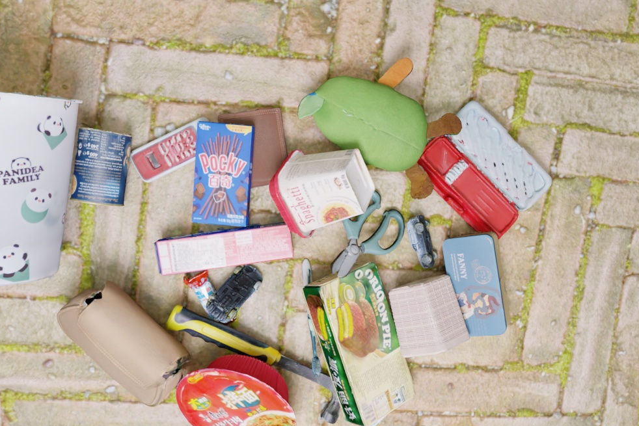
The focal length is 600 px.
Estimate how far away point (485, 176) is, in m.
0.980
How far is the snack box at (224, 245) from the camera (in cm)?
94.3
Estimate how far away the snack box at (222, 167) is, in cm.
92.3
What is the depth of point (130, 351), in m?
0.850
